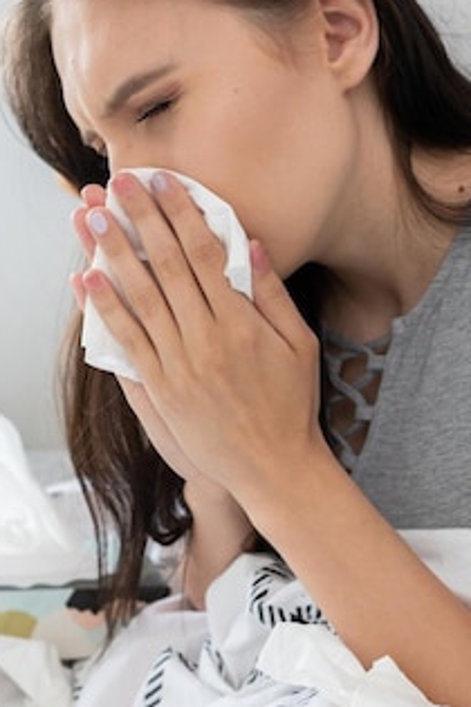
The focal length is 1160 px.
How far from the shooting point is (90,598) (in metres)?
1.02

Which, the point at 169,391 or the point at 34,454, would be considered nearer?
the point at 169,391

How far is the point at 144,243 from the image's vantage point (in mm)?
724

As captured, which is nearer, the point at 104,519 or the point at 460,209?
the point at 460,209

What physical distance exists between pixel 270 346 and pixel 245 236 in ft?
0.23

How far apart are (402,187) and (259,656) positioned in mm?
348

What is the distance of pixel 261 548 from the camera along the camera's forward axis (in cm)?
93

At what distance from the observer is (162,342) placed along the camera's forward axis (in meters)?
0.73

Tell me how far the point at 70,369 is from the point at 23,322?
40.1 inches

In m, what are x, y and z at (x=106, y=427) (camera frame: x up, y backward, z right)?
(-0.06, -1.02, -0.11)

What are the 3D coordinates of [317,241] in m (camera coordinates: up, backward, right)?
(0.08, -0.82, 0.06)

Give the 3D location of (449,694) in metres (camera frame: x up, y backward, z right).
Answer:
(-0.18, -0.62, 0.12)

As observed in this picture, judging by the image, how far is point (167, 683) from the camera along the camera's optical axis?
848mm

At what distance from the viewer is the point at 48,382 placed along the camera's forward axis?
6.67ft

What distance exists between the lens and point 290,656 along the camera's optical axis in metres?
0.65

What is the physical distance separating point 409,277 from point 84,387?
0.32 metres

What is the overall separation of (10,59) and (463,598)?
531 millimetres

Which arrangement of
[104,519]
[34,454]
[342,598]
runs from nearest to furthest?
1. [342,598]
2. [104,519]
3. [34,454]

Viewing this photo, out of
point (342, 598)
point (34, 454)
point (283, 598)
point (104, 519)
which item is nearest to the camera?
point (342, 598)

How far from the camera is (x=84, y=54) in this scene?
0.74 metres

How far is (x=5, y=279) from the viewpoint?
2002mm

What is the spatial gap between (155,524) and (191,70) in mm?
458

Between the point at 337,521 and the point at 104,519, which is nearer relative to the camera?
the point at 337,521
